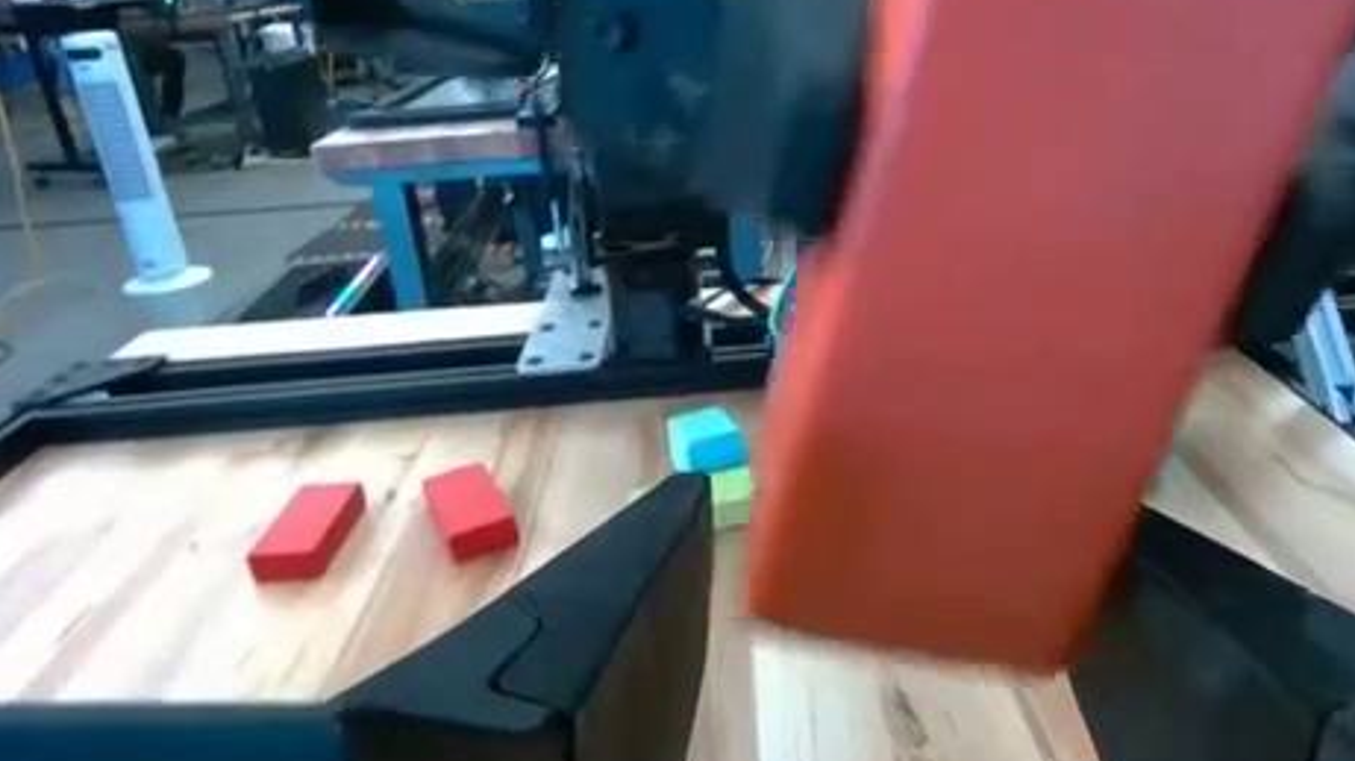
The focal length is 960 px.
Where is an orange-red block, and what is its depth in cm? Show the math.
Pixel: (289, 556)
Edge pixels: (274, 581), (338, 486)
Apparent size = √((338 − 274)² + (581 − 486)²) = 115 px
Real size ≈ 5.5 cm
Distance from the camera = focal length × real size ÷ apparent size = 960 × 5.5 ÷ 115 = 45.9 cm
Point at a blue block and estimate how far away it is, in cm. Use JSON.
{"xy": [701, 433], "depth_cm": 47.1}
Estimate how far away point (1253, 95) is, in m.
0.07
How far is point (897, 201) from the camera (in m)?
0.08
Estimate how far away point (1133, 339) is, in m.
0.08
